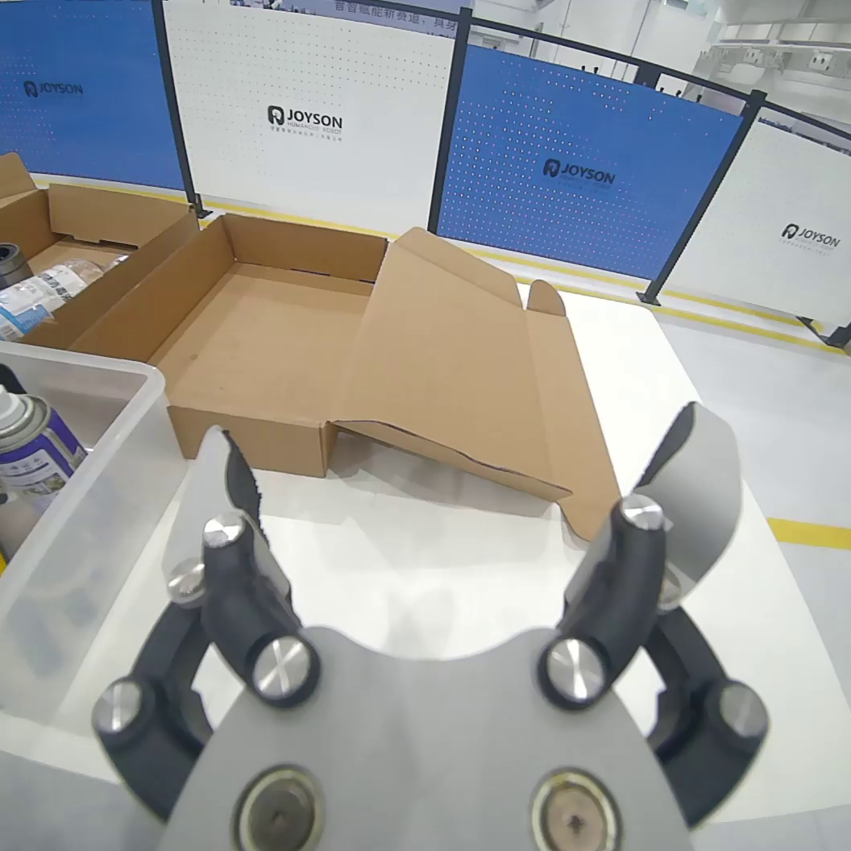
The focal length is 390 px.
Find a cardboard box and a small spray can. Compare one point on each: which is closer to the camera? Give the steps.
Cardboard box: at (267, 326), depth ≈ 43.6 cm
Small spray can: at (20, 435), depth ≈ 19.4 cm
Comparison: 19.4 < 43.6
Closer: small spray can
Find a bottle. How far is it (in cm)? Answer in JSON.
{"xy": [16, 311], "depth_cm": 30.9}
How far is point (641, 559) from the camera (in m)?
0.07
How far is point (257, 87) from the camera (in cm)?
193.1
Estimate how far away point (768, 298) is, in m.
2.47
